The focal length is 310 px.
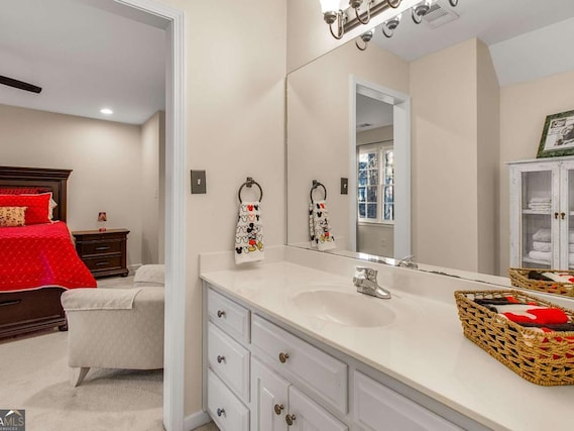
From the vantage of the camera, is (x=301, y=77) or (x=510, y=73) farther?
(x=301, y=77)

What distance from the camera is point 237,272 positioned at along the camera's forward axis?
1727 millimetres

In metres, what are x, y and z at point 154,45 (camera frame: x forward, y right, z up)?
(2.80, -1.19, 1.52)

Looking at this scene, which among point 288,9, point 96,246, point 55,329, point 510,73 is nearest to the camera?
point 510,73

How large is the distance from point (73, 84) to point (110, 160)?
5.65 ft

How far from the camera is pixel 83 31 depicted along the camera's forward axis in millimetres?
2524

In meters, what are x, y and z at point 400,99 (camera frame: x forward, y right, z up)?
(1.42, 0.51, 0.52)

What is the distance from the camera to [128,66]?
3.17 metres

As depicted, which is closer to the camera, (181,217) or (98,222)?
(181,217)

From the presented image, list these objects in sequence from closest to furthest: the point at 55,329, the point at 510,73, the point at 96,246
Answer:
the point at 510,73
the point at 55,329
the point at 96,246

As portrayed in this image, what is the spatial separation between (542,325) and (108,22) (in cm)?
312

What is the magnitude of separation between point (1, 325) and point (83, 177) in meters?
2.77

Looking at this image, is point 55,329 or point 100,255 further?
point 100,255

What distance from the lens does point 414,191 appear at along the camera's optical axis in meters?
1.40

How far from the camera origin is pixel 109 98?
13.4 ft

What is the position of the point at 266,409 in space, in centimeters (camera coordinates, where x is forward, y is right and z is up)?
(119, -8, -73)

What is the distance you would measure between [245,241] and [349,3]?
1.35 m

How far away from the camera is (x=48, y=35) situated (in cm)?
257

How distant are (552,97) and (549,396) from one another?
88 cm

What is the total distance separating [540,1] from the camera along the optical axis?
3.40 ft

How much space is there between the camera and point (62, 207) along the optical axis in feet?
15.3

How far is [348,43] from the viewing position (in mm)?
1660

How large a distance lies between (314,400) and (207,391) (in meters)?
0.94
